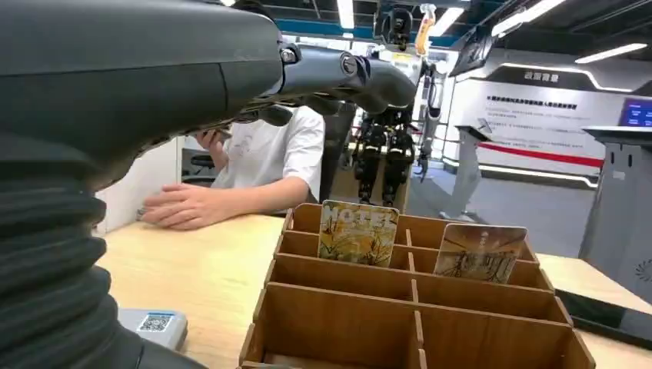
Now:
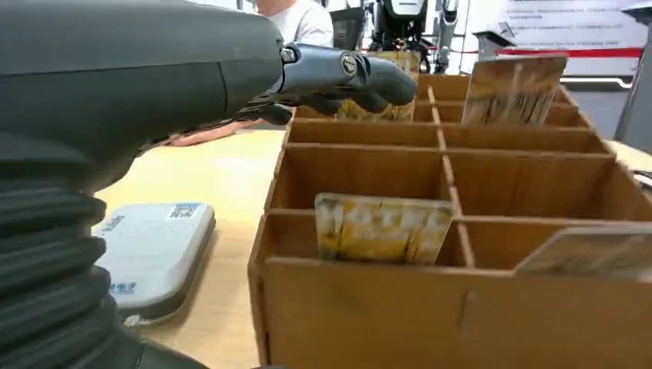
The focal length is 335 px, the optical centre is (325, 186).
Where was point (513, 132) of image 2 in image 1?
[481, 288]
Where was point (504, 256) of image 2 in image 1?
out of view
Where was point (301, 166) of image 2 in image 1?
[281, 308]
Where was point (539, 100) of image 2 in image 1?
[504, 260]
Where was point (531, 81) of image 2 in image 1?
[496, 246]
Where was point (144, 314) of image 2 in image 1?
out of view
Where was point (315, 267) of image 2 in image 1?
out of view
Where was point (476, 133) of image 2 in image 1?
[446, 286]
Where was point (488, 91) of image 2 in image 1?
[459, 247]
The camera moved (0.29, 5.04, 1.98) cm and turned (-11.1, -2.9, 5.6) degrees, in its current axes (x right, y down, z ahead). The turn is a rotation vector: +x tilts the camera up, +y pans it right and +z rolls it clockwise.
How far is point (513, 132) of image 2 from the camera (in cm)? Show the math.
Match in image 1: (481, 288)
Lens distortion: small
Corrected for the turn = (481, 288) rotated by (11.1, 2.9, -5.6) degrees = (502, 206)
Shift in y = 206 - 132 = 74 px
Pixels from centre = 206 - 186 = 20 px
Depth = (focal length * move down - pixels from centre * move ahead) / shift = (335 * 5.04 - 20 * 1.98) / 74 = (1688.4 - 39.6) / 74 = 1648.8 / 74 = 22.3 cm
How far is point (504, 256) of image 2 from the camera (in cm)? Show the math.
Match in image 1: out of view, so can't triangulate
Depth ~ 17.3 cm
